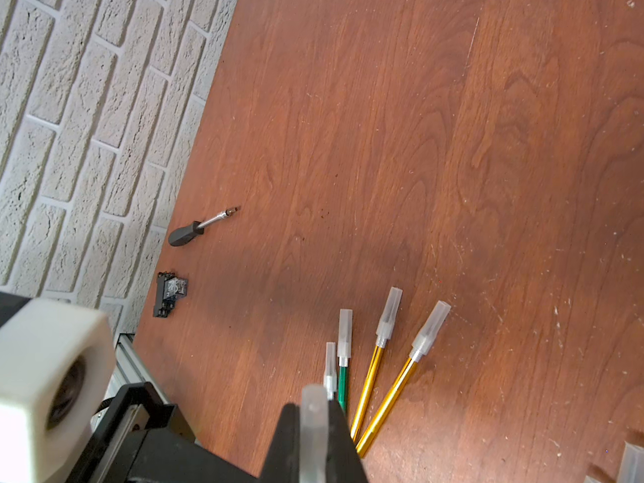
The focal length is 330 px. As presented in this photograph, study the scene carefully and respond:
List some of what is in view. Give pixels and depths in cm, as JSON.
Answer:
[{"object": "cap", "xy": [313, 435], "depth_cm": 7.8}]

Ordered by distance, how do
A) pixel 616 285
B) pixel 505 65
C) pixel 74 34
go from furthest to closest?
pixel 74 34 > pixel 505 65 > pixel 616 285

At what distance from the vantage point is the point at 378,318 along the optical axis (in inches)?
11.67

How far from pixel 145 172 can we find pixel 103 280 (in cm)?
20.7

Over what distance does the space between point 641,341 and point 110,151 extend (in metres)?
0.723

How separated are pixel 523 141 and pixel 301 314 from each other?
24.6 centimetres

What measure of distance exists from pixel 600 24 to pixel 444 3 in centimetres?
13.9

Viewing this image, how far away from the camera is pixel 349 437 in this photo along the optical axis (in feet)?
0.268

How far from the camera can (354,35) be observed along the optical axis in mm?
400

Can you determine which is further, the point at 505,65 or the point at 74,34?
the point at 74,34

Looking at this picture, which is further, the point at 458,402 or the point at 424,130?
the point at 424,130

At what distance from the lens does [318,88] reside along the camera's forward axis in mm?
424

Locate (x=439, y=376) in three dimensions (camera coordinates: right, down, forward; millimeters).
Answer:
(86, 93, 254)

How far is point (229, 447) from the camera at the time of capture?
386 mm

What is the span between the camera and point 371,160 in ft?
1.116

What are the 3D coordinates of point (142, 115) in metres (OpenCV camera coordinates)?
(-0.342, -0.223, 0.622)

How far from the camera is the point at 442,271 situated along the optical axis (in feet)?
0.883

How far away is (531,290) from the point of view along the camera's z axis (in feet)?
0.747
